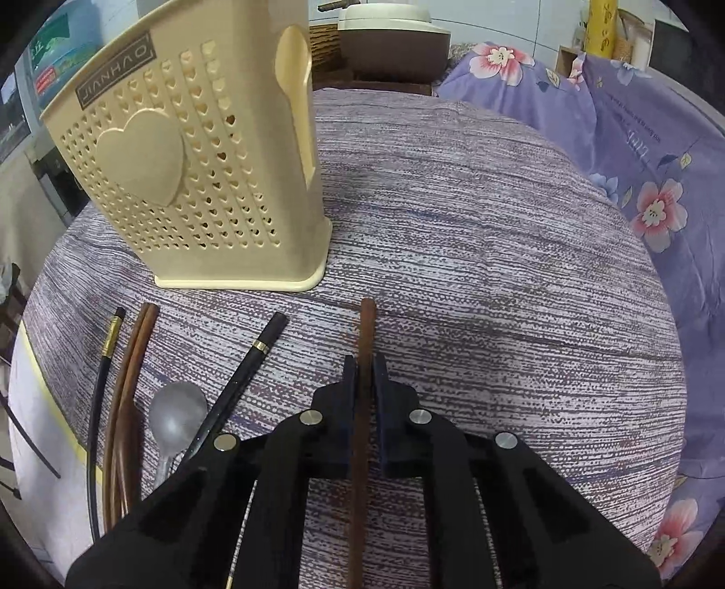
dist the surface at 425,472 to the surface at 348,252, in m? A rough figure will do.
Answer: Estimated: 0.13 m.
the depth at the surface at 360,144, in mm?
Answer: That's 259 mm.
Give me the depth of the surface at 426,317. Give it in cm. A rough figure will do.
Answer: About 14 cm.
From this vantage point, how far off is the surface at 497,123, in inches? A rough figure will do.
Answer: I'd say 12 in.
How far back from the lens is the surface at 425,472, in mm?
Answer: 64 mm, roughly.
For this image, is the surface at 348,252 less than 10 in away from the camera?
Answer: yes
